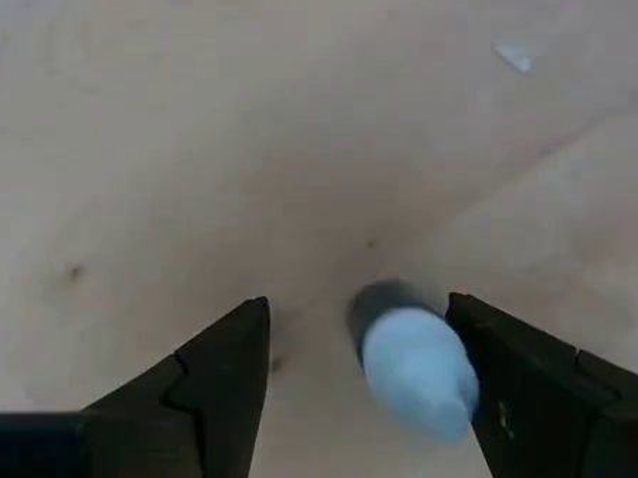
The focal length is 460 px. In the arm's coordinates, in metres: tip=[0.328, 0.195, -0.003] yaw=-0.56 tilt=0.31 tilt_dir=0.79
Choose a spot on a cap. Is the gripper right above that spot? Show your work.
Cap: at (424, 379)
Spot straight below the gripper: (354, 307)
Offset right in the picture ≈ 0.006 m
Offset up in the picture ≈ -0.004 m
Picture right, in the arm's axes = (cos(yaw), sin(yaw)) = (cos(-0.56), sin(-0.56)) = (0.847, -0.531)
Picture up, in the arm's axes = (-sin(yaw), cos(yaw)) = (0.531, 0.847)
Move = offset right * picture right + offset up * picture up = 0.006 * (0.847, -0.531) + (-0.004) * (0.531, 0.847) = (0.003, -0.007) m
Goal = tip + move = (0.328, 0.195) + (0.003, -0.007) = (0.331, 0.188) m
Length of the move = sqrt(0.003^2 + (-0.007)^2) = 0.008 m
Lined up (within 0.02 m)? 0.008 < 0.02, so yes
